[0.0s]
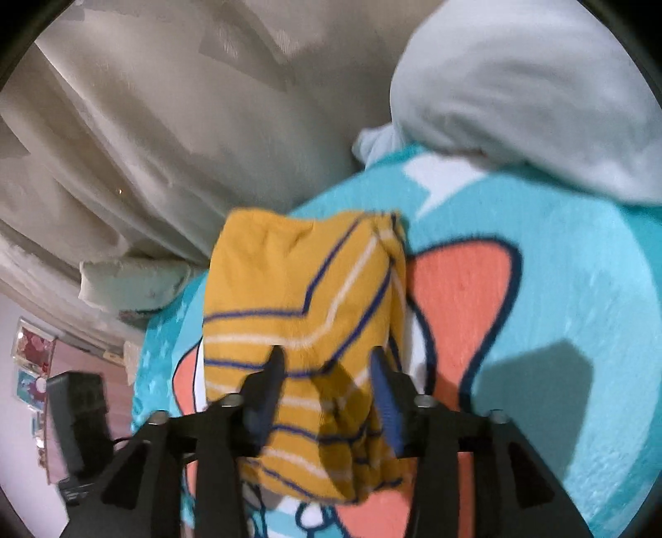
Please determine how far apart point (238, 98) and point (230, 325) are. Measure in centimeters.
It's about 25.7cm.
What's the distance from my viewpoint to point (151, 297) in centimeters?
Somewhere near 48.3cm.
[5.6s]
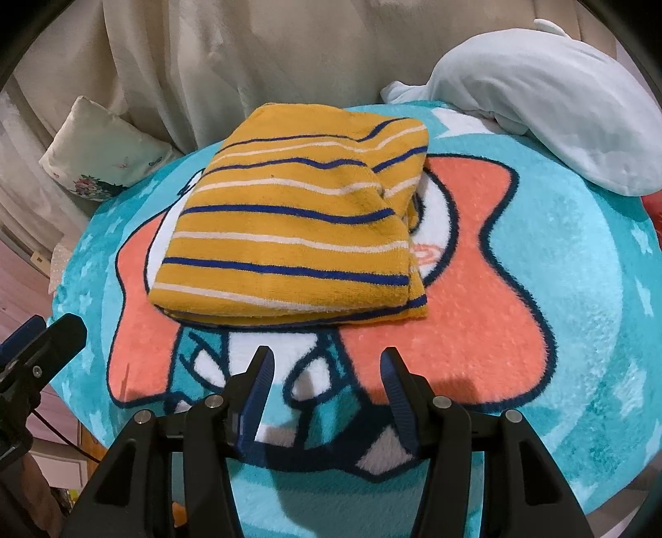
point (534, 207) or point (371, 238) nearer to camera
Closer: point (371, 238)
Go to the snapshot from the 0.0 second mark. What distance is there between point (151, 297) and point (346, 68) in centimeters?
I'd say 57.6cm.
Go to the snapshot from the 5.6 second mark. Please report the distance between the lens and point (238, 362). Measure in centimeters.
About 18.0cm from the camera.
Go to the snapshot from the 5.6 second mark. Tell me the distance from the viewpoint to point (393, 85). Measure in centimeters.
About 31.8cm from the camera.
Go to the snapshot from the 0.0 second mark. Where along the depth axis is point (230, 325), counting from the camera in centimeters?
Looks like 21.4cm.
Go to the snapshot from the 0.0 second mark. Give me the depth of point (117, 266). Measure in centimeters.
Point (117, 266) sits about 37.0cm away.
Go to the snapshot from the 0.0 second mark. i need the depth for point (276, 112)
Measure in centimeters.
Point (276, 112) sits about 25.2cm away.
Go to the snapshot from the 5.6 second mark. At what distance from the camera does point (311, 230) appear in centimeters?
Roughly 16.0cm.
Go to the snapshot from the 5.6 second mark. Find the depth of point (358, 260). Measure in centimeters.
14.4cm or so.
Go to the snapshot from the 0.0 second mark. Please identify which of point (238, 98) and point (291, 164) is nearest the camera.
The nearer one is point (238, 98).
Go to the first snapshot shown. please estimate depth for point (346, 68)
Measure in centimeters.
Somewhere near 21.3cm.
